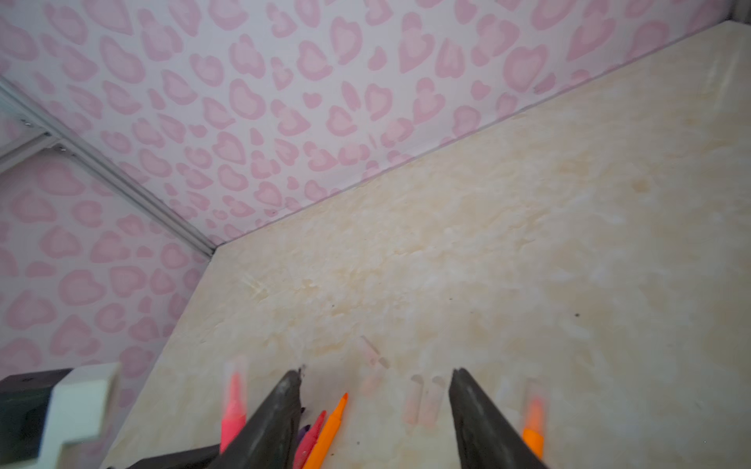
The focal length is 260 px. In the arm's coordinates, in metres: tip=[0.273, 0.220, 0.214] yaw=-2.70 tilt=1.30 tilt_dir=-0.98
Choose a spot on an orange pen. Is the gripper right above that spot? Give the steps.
Orange pen: pixel (329, 430)
Where the gripper would land: (487, 464)
Offset right in the picture: about -0.157 m
Offset up in the picture: about 0.035 m
Picture right, in the arm's axes = (cos(yaw), sin(yaw)) = (cos(-2.70), sin(-2.70)) = (-0.904, -0.427)
Picture up, in the arm's axes = (-sin(yaw), cos(yaw)) = (0.427, -0.904)
Move = offset right * picture right + offset up * picture up = -0.157 * (-0.904, -0.427) + 0.035 * (0.427, -0.904) = (0.157, 0.035) m
Target = tip + move = (0.273, 0.220) + (0.157, 0.035) = (0.430, 0.255) m
Distance to move = sqrt(0.157^2 + 0.035^2) = 0.161 m
Lined up (within 0.02 m)? 0.161 >= 0.02, so no
